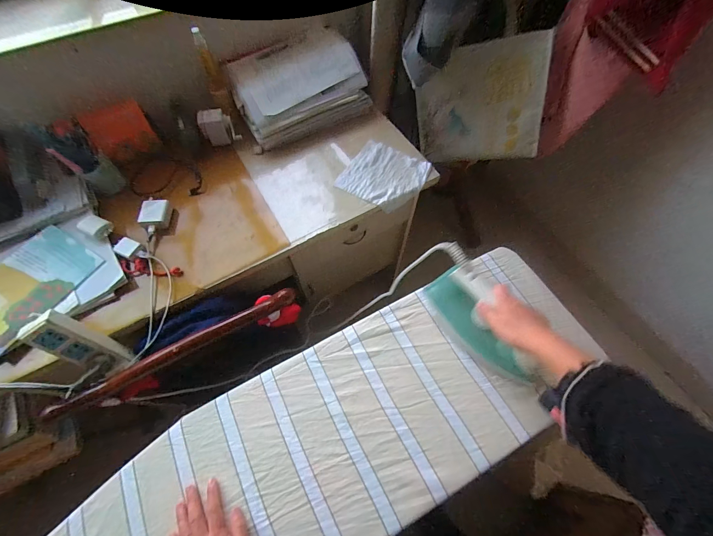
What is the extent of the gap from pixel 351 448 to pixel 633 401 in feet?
1.247

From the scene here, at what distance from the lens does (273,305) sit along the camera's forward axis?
58.1 centimetres

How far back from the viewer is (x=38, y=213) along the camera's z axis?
61.9 centimetres

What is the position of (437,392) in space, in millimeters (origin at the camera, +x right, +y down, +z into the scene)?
(141, 216, 538)

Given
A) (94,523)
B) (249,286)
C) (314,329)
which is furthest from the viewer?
(314,329)

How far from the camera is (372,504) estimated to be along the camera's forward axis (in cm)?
47.2

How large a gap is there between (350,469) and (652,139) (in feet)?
3.486

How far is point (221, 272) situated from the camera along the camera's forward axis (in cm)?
64.7

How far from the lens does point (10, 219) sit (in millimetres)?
597

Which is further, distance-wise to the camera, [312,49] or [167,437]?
[312,49]

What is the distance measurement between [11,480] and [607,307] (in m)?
1.814

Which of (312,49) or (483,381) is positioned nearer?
(483,381)

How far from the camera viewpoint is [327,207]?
69.8 centimetres

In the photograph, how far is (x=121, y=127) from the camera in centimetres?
66.9

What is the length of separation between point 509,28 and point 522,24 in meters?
0.027

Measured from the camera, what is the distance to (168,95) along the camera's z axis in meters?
0.685

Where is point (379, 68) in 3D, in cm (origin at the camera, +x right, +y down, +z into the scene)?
(5.9, -51.8, 81.1)

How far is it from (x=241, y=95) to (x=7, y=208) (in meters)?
0.497

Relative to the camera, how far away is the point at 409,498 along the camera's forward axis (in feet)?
1.556

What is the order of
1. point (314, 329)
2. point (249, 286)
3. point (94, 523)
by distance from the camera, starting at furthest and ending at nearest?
point (314, 329), point (249, 286), point (94, 523)

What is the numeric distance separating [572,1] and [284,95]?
2.171 ft

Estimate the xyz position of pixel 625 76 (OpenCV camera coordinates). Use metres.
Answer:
(0.619, -0.441, 0.715)

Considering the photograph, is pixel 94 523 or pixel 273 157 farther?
pixel 273 157
